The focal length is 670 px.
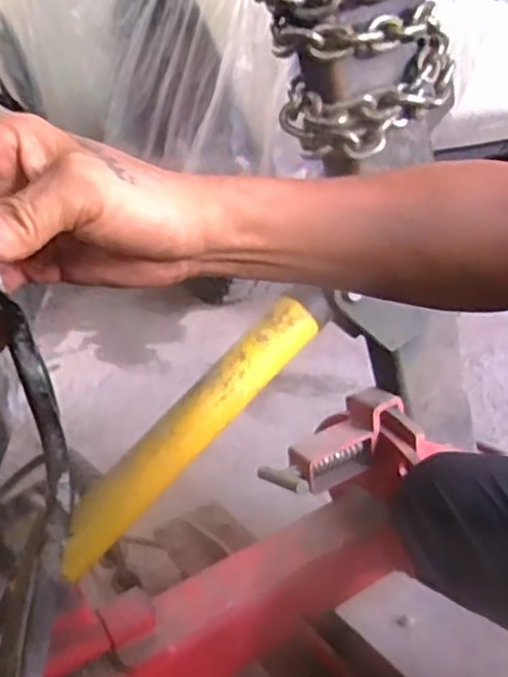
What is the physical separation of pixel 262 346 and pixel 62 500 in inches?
16.28

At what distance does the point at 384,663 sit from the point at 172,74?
159.3 cm

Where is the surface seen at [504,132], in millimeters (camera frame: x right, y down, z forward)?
(628, -507, 1682)

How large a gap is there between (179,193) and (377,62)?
0.442 metres

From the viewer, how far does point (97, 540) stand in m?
0.667

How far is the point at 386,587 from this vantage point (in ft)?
3.154

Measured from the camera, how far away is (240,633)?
758mm

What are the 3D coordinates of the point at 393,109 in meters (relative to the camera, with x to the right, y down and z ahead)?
(0.138, -0.219, 0.674)

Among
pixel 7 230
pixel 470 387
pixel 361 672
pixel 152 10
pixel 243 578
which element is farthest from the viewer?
pixel 152 10

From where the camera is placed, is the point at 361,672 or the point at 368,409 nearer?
the point at 361,672

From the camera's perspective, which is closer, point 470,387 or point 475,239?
point 475,239

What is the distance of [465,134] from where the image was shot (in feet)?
5.411

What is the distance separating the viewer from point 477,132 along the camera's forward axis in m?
1.656

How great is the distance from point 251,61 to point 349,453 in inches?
42.01

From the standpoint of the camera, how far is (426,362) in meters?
0.851

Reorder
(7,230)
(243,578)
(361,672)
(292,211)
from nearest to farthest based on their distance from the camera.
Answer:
(7,230), (292,211), (361,672), (243,578)

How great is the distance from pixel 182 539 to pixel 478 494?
0.524 metres

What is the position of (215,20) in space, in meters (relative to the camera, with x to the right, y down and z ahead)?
(-0.079, -0.737, 1.717)

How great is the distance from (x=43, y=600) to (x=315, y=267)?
8.62 inches

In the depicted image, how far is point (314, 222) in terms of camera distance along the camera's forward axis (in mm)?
361

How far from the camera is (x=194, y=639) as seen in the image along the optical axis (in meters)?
0.733

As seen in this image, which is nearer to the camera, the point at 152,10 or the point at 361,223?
the point at 361,223

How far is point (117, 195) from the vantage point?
12.19 inches
